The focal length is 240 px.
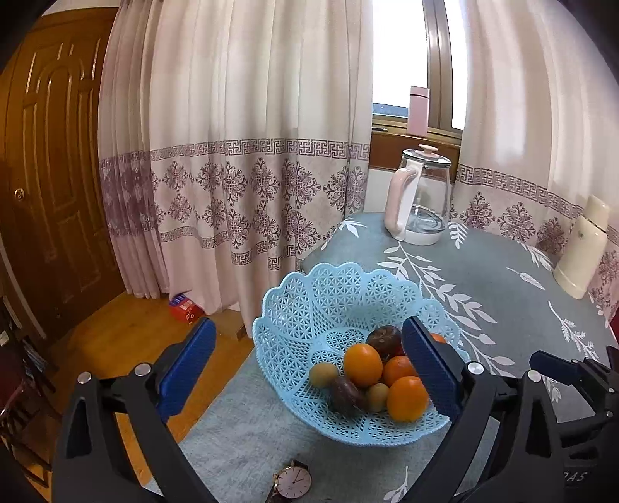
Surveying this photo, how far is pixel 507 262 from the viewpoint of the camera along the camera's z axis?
0.404 metres

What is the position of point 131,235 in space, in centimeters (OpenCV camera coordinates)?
(-98.1, -10.3, 106.7)

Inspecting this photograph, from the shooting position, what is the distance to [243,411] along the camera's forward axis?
182 millimetres

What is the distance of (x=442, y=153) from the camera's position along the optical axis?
1.867ft

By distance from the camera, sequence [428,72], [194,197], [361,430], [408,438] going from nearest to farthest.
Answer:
[408,438], [361,430], [428,72], [194,197]

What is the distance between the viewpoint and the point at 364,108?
57.5 centimetres

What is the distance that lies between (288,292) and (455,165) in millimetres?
622

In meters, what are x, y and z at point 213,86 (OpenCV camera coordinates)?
(-0.360, -0.644, 0.695)

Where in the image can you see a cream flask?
(580,247)

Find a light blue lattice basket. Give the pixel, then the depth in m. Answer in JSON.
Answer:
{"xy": [309, 309], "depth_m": 0.268}

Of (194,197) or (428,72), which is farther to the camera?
(194,197)

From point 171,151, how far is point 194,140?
0.681 feet

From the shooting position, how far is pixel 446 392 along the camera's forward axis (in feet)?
0.205

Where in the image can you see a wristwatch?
[292, 481]

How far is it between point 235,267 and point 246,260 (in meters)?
0.057

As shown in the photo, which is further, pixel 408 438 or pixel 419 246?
pixel 419 246

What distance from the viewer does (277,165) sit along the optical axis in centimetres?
68.9

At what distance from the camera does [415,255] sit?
16.96 inches

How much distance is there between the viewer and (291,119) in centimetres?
63.7

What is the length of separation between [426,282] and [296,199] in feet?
1.632

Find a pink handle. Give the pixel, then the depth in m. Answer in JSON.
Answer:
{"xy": [401, 194], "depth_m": 0.402}
